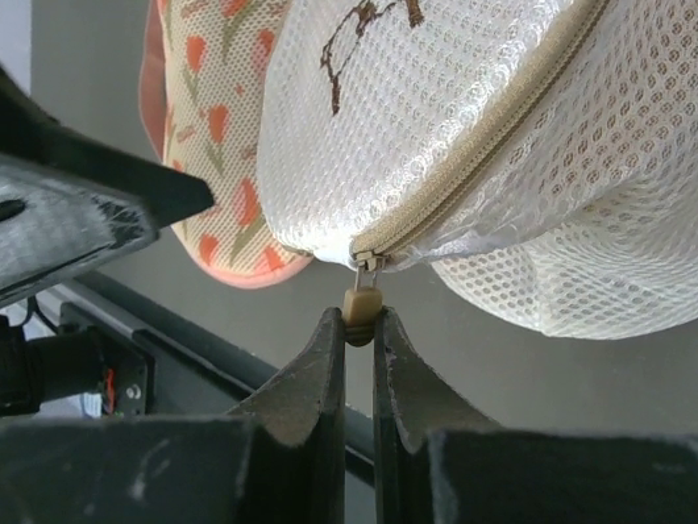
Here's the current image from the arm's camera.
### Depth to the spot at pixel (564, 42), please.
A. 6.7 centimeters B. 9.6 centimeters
B

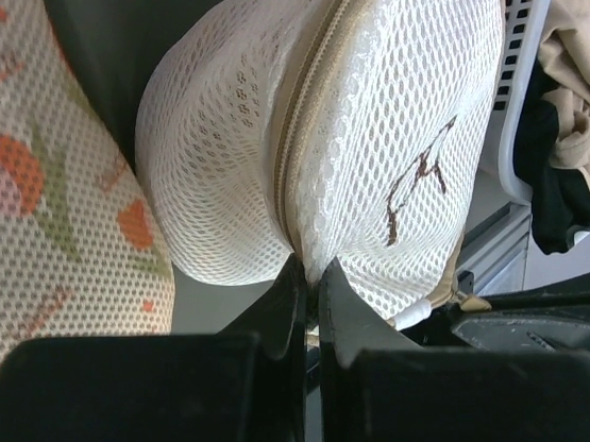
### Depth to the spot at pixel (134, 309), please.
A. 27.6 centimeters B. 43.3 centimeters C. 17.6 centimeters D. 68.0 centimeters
C

